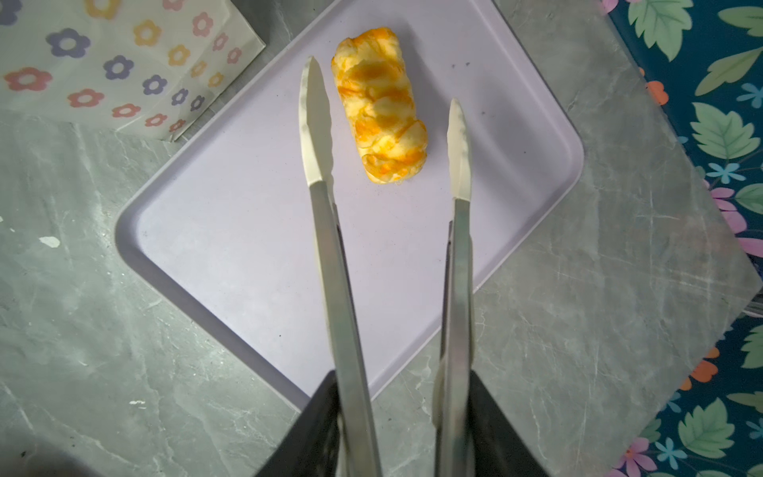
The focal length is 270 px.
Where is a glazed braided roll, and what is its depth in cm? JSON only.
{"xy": [380, 106], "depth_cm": 20.7}
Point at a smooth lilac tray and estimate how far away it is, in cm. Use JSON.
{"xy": [231, 231], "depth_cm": 23.8}
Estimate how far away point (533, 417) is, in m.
0.32
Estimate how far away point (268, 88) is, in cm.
23.1
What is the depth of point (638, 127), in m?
0.31
